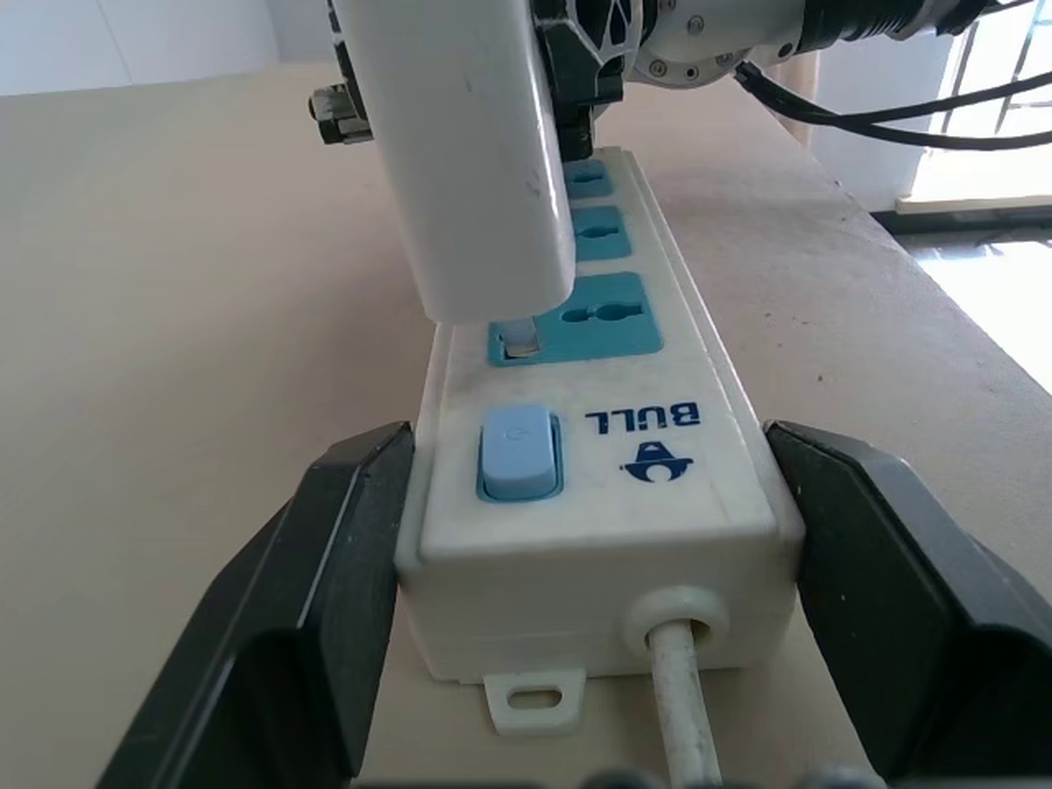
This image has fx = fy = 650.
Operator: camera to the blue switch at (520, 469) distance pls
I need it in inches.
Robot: 4 inches
